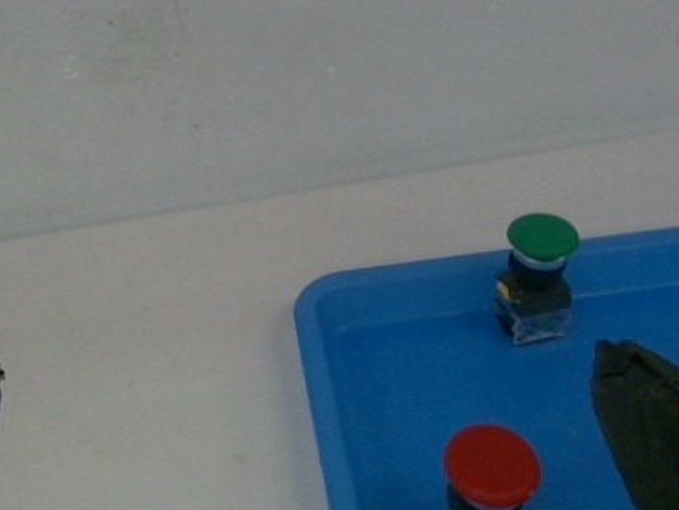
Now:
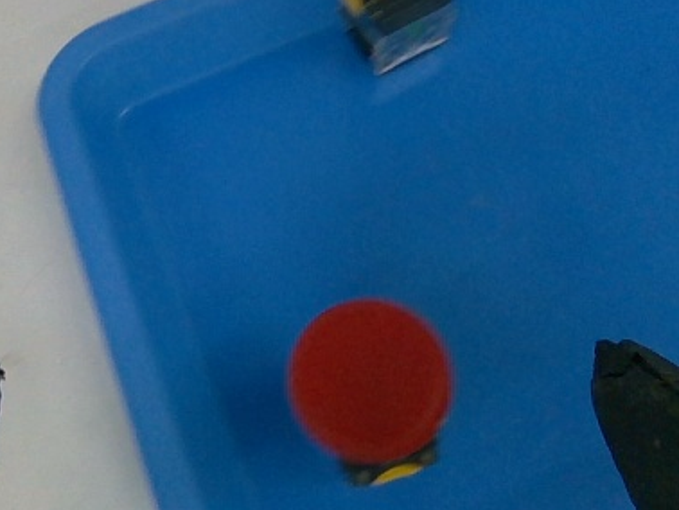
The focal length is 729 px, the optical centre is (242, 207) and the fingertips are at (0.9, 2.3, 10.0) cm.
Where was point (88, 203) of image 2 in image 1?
[320, 367]
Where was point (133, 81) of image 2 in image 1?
[353, 311]
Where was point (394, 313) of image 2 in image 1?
[507, 433]
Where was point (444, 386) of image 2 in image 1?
[534, 473]
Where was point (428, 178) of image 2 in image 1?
[541, 413]
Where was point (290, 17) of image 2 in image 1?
[461, 298]
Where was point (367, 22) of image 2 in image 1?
[510, 306]
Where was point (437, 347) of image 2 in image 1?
[534, 454]
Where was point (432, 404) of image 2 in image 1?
[525, 480]
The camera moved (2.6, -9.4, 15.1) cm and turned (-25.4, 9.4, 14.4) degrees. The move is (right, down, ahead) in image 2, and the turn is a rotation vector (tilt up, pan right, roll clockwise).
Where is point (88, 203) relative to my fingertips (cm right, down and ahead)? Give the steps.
In image 1: (320, 367)
Lens distortion: small
Corrected for the turn = (320, 367) rotated by (25.4, -9.4, -14.4) degrees = (196, 32)
Shift in y = 32 - 203 = -171 px
Pixels from centre = 32 - 207 = -175 px
Depth = (focal length * move down - pixels from centre * move ahead) / shift = (729 * (-9.4) - (-175) * 15.1) / (-171) = (-6852.6 - (-2642.5)) / (-171) = -4210.1 / (-171) = 24.6 cm
Right of the camera = (x - centre x) * depth / focal length = (88 - 242) * 24.6 / 729 = -5.2 cm
Down from the camera = (y - centre y) * depth / focal length = (203 - 207) * 24.6 / 729 = -0.1 cm
Offset = (right, down, depth) - fingertips = (-5.2, -0.1, 24.6) - (0.9, 2.3, 10.0) = (-6.1, -2.4, 14.6) cm
Between the fingers? no
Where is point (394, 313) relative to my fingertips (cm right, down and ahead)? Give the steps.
In image 1: (507, 433)
Lens distortion: small
Corrected for the turn = (507, 433) rotated by (25.4, -9.4, -14.4) degrees = (379, 49)
Shift in y = 49 - 313 = -264 px
Pixels from centre = 49 - 207 = -158 px
Depth = (focal length * move down - pixels from centre * move ahead) / shift = (729 * (-9.4) - (-158) * 15.1) / (-264) = (-6852.6 - (-2385.8)) / (-264) = -4466.8 / (-264) = 16.9 cm
Right of the camera = (x - centre x) * depth / focal length = (394 - 242) * 16.9 / 729 = 3.5 cm
Down from the camera = (y - centre y) * depth / focal length = (313 - 207) * 16.9 / 729 = 2.5 cm
Offset = (right, down, depth) - fingertips = (3.5, 2.5, 16.9) - (0.9, 2.3, 10.0) = (2.6, 0.2, 6.9) cm
Between the fingers? no
